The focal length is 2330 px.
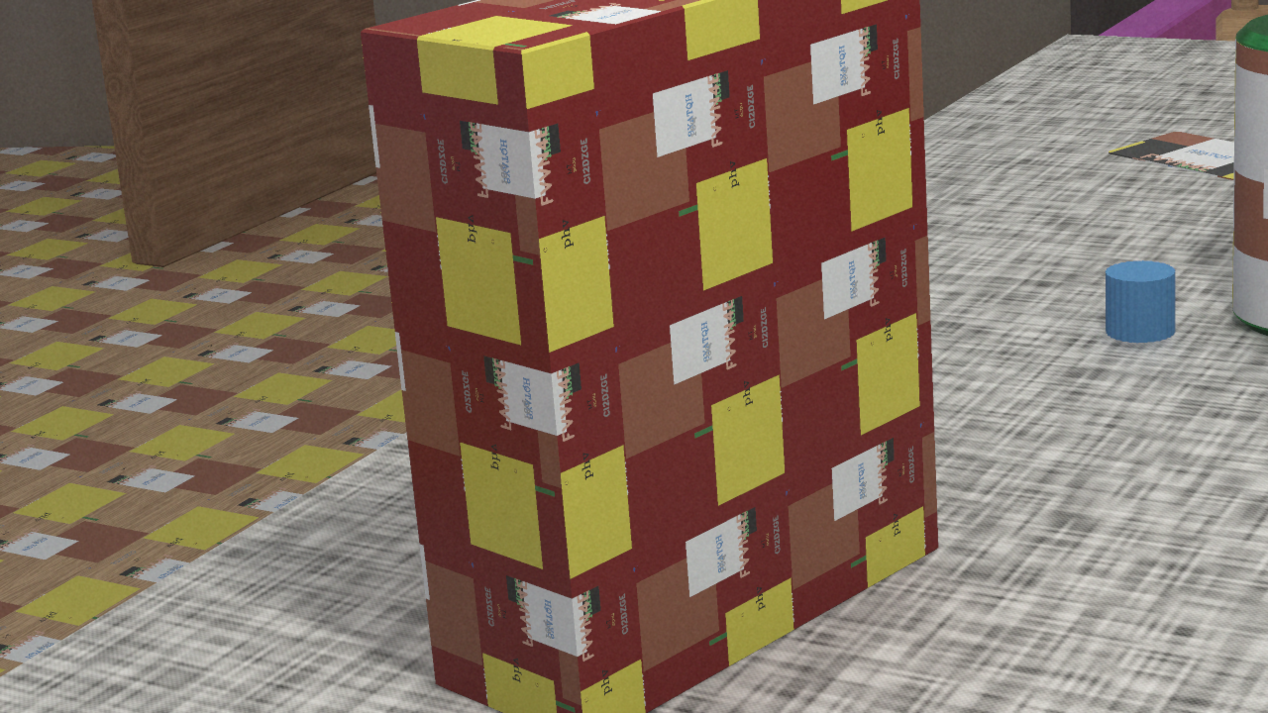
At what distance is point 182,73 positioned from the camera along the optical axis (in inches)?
136.96

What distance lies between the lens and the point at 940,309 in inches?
39.24

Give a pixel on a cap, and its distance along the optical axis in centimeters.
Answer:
(1140, 301), 93.3 centimeters

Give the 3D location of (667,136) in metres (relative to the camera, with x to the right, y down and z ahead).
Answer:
(0.009, -0.060, 0.636)

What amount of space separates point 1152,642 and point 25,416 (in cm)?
240.5

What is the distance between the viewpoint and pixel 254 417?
2852 millimetres

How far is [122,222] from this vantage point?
147.83 inches

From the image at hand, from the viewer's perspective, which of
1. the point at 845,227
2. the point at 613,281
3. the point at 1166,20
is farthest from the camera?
the point at 1166,20

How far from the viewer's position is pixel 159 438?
2.81m

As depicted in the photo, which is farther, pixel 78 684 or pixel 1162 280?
pixel 1162 280

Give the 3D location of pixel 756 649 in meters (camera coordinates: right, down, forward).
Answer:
(0.037, 0.089, 0.706)

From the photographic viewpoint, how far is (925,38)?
385.7cm

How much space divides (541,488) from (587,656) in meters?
0.05

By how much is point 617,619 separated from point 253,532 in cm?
21.1

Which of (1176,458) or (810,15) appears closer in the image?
(810,15)

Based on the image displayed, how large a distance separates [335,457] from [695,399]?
2.08m

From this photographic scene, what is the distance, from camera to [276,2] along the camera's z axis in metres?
3.65

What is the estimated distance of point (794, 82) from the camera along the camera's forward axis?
0.67 m
